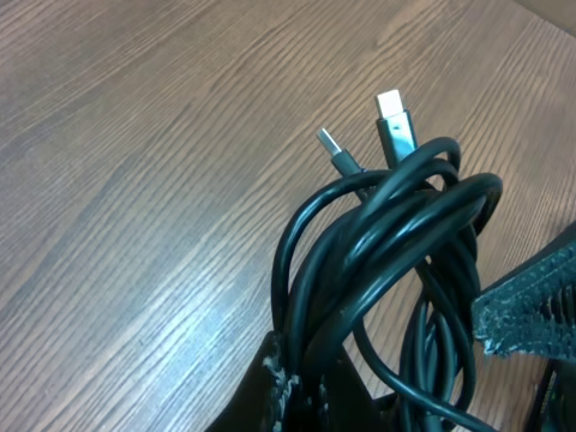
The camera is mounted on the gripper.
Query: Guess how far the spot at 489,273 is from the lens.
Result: Maybe 41.9 centimeters.
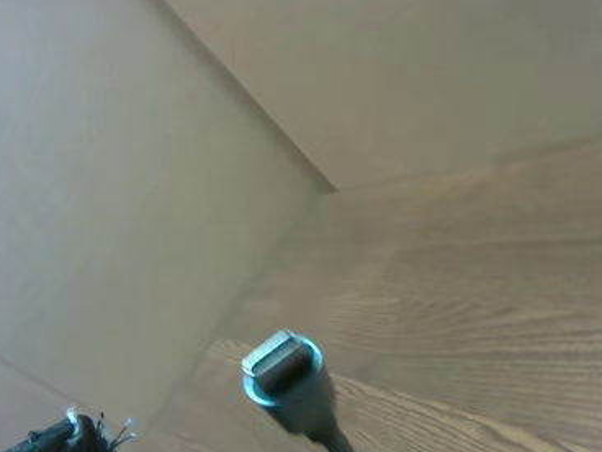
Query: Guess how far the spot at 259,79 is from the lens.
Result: Maybe 99.4 centimeters.
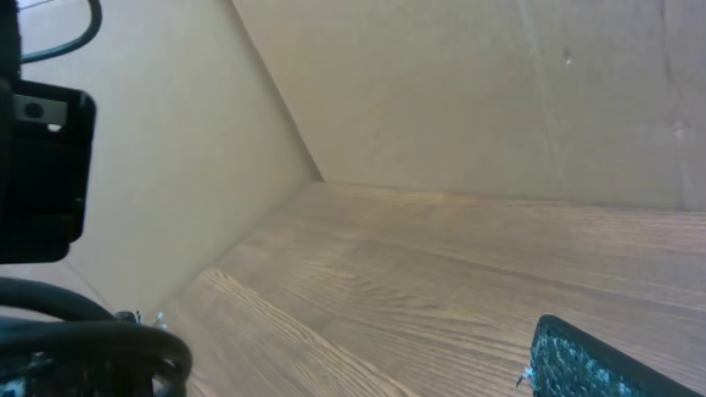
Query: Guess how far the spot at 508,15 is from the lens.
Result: Maybe 50.9 centimeters.
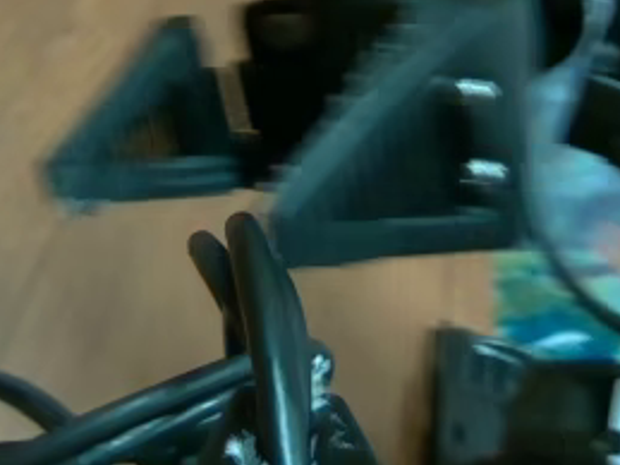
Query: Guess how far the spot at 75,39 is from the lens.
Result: Maybe 63.5 centimeters.
